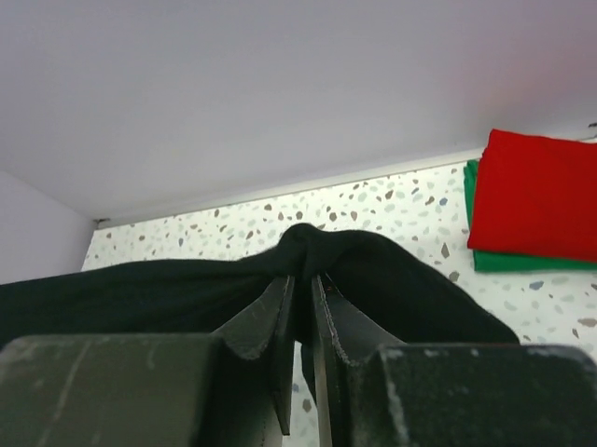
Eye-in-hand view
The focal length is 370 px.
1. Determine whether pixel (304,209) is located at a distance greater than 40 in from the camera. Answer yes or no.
No
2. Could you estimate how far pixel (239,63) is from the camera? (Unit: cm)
Looks like 53.0 cm.
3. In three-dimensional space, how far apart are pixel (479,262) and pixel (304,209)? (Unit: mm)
Roughly 333 mm in a straight line.
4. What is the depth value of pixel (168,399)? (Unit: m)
Estimated at 0.035 m.
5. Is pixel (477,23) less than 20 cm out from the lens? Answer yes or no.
No
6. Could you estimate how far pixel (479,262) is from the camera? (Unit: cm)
Its depth is about 53.7 cm.
